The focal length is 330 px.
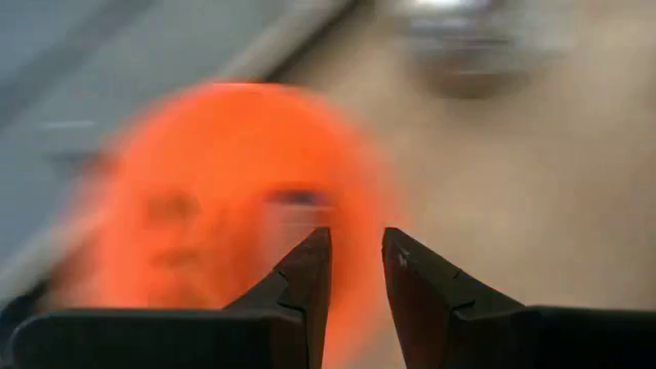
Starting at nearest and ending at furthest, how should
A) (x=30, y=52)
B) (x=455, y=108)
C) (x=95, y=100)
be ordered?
(x=455, y=108) → (x=95, y=100) → (x=30, y=52)

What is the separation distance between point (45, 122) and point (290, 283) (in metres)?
0.41

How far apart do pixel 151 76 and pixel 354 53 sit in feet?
0.69

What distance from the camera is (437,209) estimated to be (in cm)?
26.2

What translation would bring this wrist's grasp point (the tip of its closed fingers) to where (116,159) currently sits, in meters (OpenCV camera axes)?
(-0.118, -0.033, 0.057)

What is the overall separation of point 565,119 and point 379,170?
0.16 meters

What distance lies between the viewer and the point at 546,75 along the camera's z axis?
28.3cm

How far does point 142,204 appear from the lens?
0.19 metres

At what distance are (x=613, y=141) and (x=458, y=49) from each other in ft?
0.48

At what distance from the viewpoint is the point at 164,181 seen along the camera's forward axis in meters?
0.20

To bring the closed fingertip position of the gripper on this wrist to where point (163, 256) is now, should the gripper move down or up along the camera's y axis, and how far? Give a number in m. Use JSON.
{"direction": "down", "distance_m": 0.025}

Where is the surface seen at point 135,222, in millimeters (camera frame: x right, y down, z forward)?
(-110, 20, 187)

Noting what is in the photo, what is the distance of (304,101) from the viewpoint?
0.16 meters

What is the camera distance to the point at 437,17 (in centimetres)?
26.1

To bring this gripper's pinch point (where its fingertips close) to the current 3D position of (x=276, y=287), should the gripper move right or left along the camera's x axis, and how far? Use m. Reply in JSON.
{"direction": "left", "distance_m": 0.021}

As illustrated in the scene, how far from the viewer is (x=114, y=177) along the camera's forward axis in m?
0.17

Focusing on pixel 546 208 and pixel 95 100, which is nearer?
pixel 546 208

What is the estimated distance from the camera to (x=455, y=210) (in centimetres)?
26.1

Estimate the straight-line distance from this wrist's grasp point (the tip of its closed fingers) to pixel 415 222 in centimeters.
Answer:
16.2

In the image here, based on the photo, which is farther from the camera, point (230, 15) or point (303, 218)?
point (230, 15)

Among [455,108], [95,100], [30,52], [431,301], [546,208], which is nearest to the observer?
[431,301]

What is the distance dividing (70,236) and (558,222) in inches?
15.36

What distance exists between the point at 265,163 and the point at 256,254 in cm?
7.2

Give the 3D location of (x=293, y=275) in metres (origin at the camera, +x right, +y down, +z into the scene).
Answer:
(-0.008, 0.019, 0.072)

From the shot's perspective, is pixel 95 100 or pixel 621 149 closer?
pixel 621 149

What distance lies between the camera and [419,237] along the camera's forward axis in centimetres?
25.8

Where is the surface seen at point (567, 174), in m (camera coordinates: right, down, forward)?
(0.187, -0.010, 0.260)
